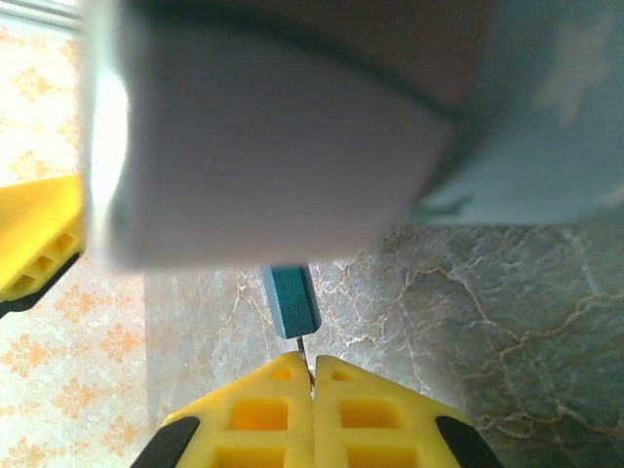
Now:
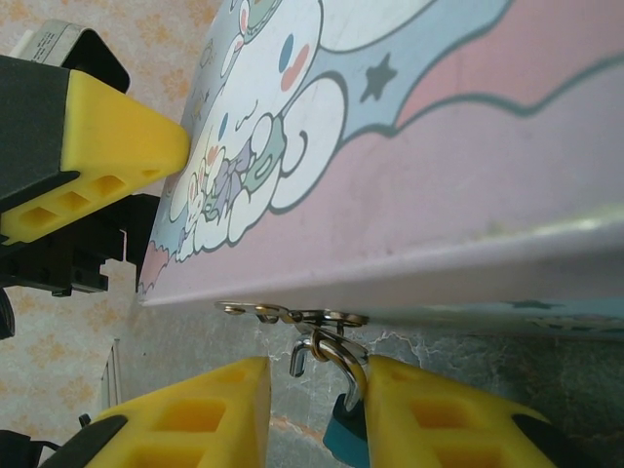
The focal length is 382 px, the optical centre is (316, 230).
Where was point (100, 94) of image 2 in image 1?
out of view
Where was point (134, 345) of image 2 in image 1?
hidden
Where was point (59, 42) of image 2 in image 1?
out of view
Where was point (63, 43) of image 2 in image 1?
out of view
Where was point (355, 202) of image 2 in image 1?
out of view
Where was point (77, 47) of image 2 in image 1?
out of view
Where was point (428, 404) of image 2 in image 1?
on the gripper
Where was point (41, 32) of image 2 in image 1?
out of view
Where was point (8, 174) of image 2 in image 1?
out of view
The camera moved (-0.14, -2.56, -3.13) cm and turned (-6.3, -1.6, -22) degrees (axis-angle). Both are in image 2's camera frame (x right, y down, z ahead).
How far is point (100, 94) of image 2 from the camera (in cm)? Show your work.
In image 1: out of view, so can't triangulate
Depth by eye ≈ 11.9 cm
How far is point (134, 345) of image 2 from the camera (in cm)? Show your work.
In image 1: hidden, so can't triangulate
Depth by eye ≈ 51.7 cm
